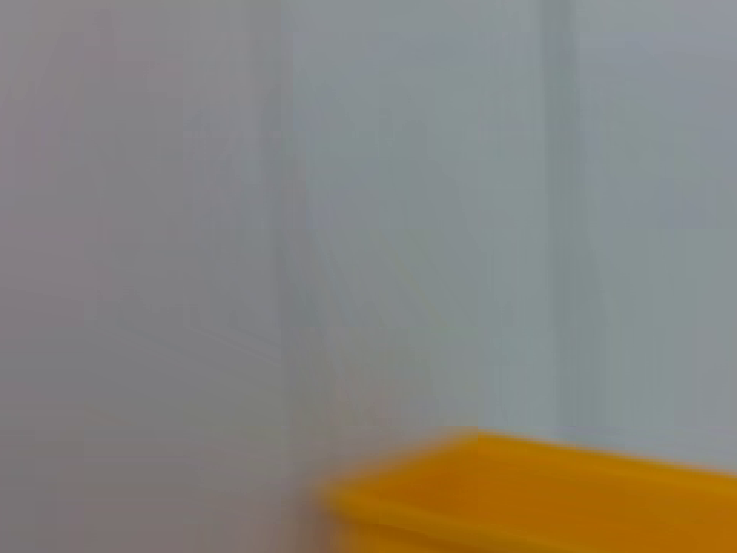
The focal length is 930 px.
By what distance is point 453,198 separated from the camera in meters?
0.627

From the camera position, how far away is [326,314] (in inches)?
20.04

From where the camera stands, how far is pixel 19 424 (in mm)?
356

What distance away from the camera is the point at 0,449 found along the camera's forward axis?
35.0 centimetres

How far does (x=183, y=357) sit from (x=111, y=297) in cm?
4.9

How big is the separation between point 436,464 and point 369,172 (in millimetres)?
172

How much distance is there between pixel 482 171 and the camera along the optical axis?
0.664 meters

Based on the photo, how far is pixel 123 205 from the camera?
39.7 cm

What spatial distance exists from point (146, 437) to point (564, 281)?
0.463 m

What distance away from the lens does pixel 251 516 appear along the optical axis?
1.499ft

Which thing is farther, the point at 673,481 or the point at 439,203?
the point at 439,203

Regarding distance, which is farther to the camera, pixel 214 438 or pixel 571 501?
pixel 571 501

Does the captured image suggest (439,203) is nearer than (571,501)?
No

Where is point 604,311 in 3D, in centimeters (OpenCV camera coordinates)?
(20.7, 3.1, 82.4)

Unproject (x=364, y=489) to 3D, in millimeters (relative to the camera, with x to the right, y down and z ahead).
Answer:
(-2, 111, 483)

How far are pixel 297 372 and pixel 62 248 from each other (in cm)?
15.5

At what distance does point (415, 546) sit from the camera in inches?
17.86
